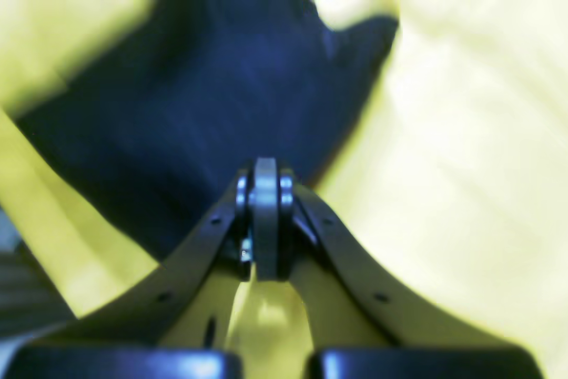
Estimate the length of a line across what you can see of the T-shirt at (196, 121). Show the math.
Actual span ≈ 26.8 cm
Endpoints: (93, 205), (321, 20)
Span in the image = √((321 − 93)² + (205 − 20)²) = 294 px
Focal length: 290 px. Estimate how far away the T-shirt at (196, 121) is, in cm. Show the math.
Distance from the camera = focal length × actual span ÷ span in the image = 290 × 26.8 ÷ 294 = 26.4 cm
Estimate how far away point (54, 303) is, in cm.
24.4
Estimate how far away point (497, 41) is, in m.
0.281
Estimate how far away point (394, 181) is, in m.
0.250
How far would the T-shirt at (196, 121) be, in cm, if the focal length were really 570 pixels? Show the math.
Distance from the camera = focal length × actual span ÷ span in the image = 570 × 26.8 ÷ 294 = 52.0 cm
